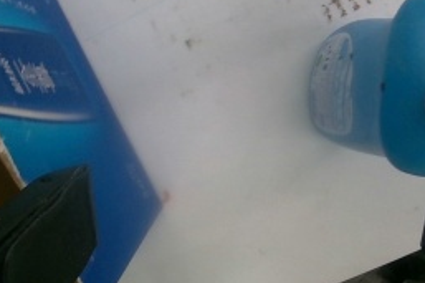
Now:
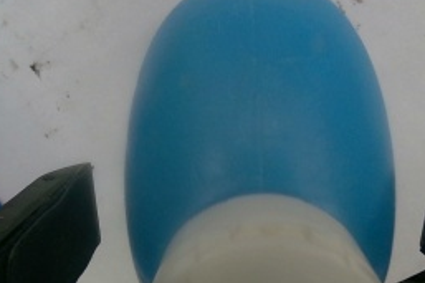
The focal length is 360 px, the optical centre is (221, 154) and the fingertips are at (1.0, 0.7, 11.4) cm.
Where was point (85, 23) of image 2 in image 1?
[234, 18]
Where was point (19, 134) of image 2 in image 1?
[161, 90]
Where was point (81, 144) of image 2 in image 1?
[208, 106]
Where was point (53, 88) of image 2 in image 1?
[198, 59]
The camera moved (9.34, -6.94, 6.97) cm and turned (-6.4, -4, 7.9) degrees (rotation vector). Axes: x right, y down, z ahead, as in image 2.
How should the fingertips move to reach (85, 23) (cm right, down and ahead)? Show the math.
Match in image 1: (234, 18)
Lens distortion: small
With the camera's turn undone = (234, 18) rotated by (6.4, 4, -7.9) degrees = (238, -33)
Parallax in x = 238 - 85 = 153 px
Pixels from centre = 238 - 221 = 17 px
Depth = (focal length * move right - pixels from centre * move ahead) / parallax = (360 * 9.34 - 17 * 6.97) / 153 = (3362.4 - 118.49) / 153 = 3243.91 / 153 = 21.2 cm
Right of the camera = (x - centre x) * depth / focal length = (85 - 221) * 21.2 / 360 = -8.0 cm
Down from the camera = (y - centre y) * depth / focal length = (23 - 154) * 21.2 / 360 = -7.7 cm
From the fingertips = (right, down, depth) - fingertips = (-8.0, -7.7, 21.2) - (1.0, 0.7, 11.4) = (-9.0, -8.4, 9.8) cm
Would the fingertips close on that exact spot? no
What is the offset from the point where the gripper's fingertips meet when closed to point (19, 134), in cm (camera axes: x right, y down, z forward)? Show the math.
Match in image 1: (161, 90)
Lens distortion: small
With the camera's turn undone = (161, 90) rotated by (6.4, 4, -7.9) degrees = (174, 56)
Parallax in x = 174 - 19 = 155 px
Pixels from centre = 174 - 221 = -47 px
Depth = (focal length * move right - pixels from centre * move ahead) / parallax = (360 * 9.34 - (-47) * 6.97) / 155 = (3362.4 - (-327.59)) / 155 = 3689.99 / 155 = 23.8 cm
Right of the camera = (x - centre x) * depth / focal length = (19 - 221) * 23.8 / 360 = -13.4 cm
Down from the camera = (y - centre y) * depth / focal length = (134 - 154) * 23.8 / 360 = -1.3 cm
From the fingertips = (right, down, depth) - fingertips = (-13.4, -1.3, 23.8) - (1.0, 0.7, 11.4) = (-14.4, -2.0, 12.4) cm
Would the fingertips close on that exact spot? no
